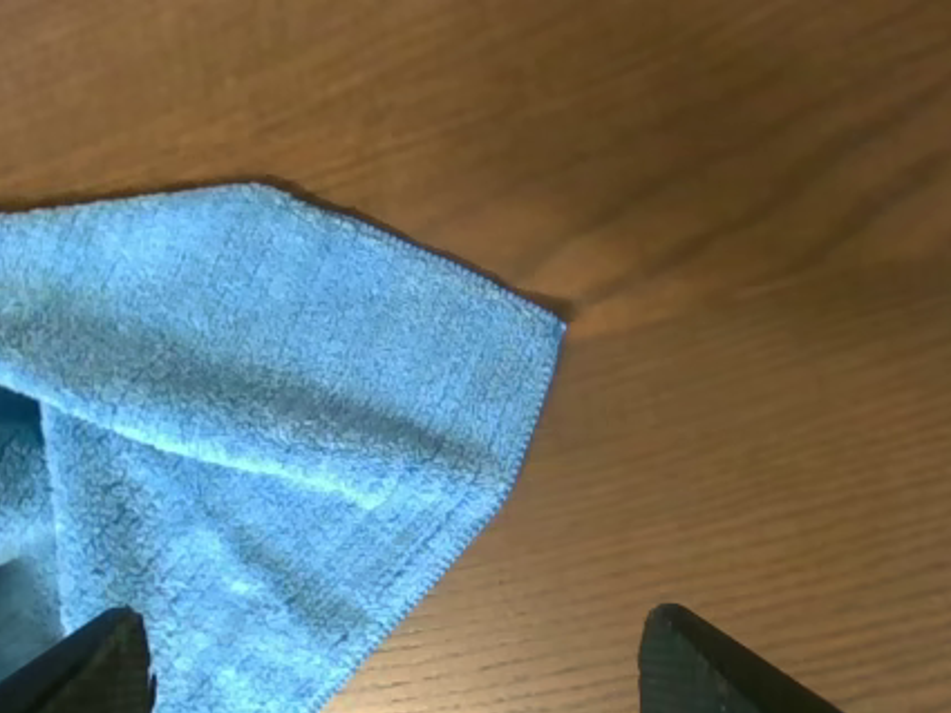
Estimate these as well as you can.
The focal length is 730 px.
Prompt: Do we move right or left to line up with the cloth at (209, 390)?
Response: left

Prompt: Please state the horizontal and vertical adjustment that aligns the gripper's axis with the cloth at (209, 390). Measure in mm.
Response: left by 65 and down by 36

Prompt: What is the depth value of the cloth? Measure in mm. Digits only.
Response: 265

